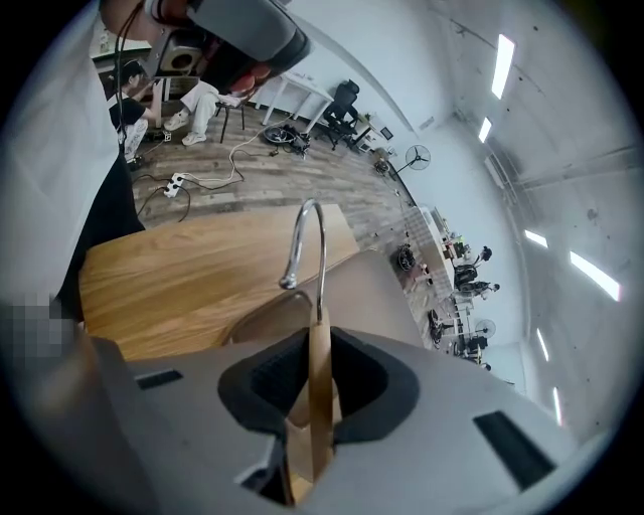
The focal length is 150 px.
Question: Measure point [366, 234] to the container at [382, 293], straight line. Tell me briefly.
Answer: The segment joining point [366, 234] and the container at [382, 293] has a length of 2.00m.

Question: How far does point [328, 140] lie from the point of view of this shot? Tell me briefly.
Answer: The distance from the camera to point [328, 140] is 2.57m.

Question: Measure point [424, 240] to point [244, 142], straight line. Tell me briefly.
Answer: Between point [424, 240] and point [244, 142], the distance is 2.47m.

